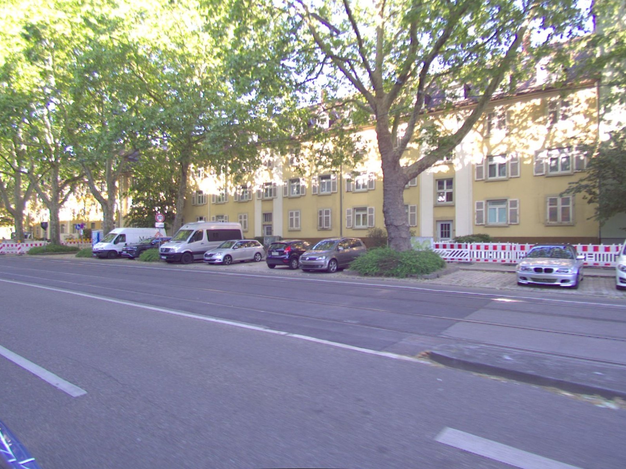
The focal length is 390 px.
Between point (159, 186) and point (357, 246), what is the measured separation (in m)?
29.1

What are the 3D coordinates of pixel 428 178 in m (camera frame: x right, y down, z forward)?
(8.28, -3.90, 28.26)

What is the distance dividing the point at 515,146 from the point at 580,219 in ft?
18.6

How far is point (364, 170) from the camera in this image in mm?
31491

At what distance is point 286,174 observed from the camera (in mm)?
36286

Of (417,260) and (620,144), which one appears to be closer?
(417,260)

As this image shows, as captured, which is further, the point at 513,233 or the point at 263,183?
the point at 263,183

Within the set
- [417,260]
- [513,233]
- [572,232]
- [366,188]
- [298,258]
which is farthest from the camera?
[366,188]

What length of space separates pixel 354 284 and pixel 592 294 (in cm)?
670

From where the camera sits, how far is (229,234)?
26.6 metres

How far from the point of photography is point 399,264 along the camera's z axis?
1557 centimetres

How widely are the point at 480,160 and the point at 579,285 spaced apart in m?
15.7

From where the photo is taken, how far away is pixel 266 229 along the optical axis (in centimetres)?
3794

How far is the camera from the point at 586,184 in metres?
19.5

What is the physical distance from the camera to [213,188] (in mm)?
42221

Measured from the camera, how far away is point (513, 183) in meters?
25.2

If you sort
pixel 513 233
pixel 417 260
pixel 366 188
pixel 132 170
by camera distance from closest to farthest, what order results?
pixel 417 260, pixel 513 233, pixel 366 188, pixel 132 170

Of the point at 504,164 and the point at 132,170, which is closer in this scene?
the point at 504,164

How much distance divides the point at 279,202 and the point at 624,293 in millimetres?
28353

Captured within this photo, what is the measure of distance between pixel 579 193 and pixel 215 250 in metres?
21.7

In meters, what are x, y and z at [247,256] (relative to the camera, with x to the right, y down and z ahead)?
(-4.08, 1.32, 24.06)

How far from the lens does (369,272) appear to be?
16.1 meters

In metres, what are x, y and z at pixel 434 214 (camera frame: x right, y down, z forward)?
(8.60, -1.40, 28.05)
